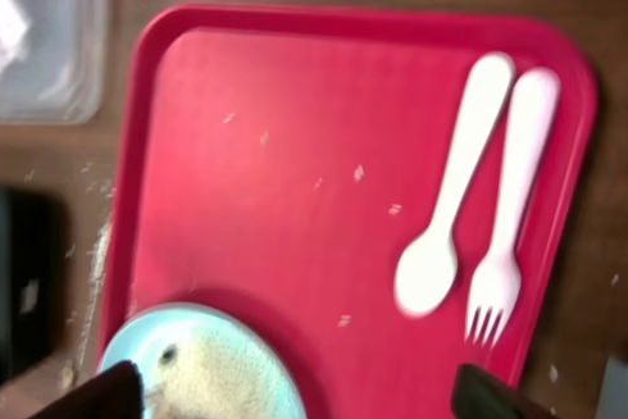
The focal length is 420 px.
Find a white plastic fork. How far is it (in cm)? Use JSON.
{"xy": [496, 277], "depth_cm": 24.2}
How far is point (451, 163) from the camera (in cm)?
24.7
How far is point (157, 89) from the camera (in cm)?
31.7
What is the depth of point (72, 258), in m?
0.36
